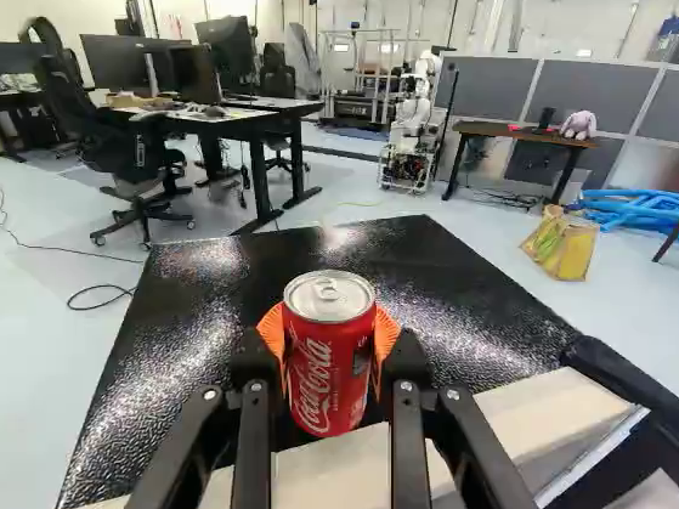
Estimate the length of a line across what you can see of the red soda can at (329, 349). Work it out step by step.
True span ≈ 11.6 cm
Edges: (329, 270), (329, 435)
Span in pixels = 435 − 270 = 165 px
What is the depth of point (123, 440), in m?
0.213
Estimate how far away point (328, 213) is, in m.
2.507
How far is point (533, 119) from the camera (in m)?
2.724
